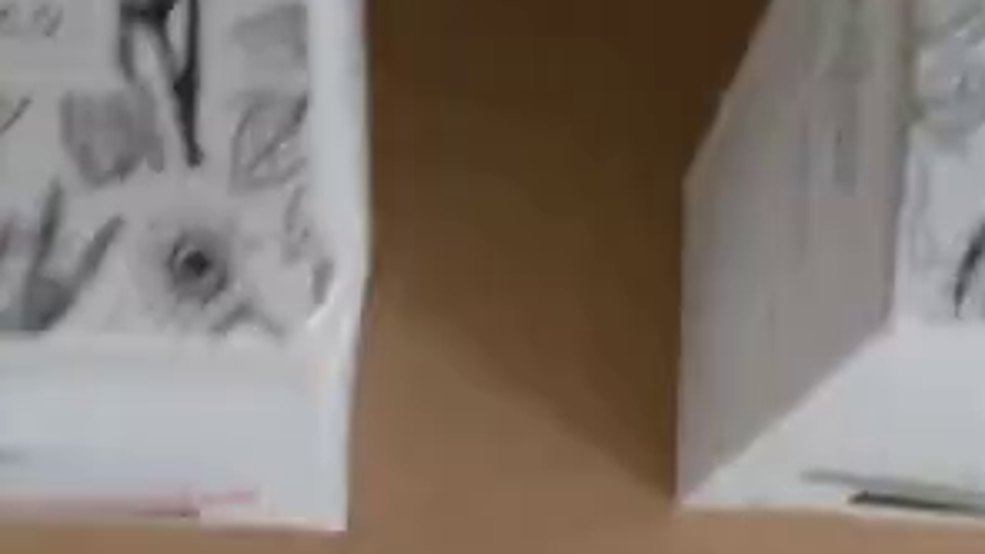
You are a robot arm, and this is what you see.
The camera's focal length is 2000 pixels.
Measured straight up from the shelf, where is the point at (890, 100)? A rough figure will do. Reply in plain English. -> Relative to the shelf, the height of the point at (890, 100) is 18 cm.
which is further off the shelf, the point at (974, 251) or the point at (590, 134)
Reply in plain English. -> The one that's higher is the point at (974, 251).
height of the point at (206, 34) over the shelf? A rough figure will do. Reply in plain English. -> Relative to the shelf, the height of the point at (206, 34) is 19 cm.
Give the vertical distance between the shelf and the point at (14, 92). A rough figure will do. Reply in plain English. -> The point at (14, 92) is 19 cm above the shelf.
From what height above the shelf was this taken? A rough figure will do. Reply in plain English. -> The camera is 39 cm above the shelf.
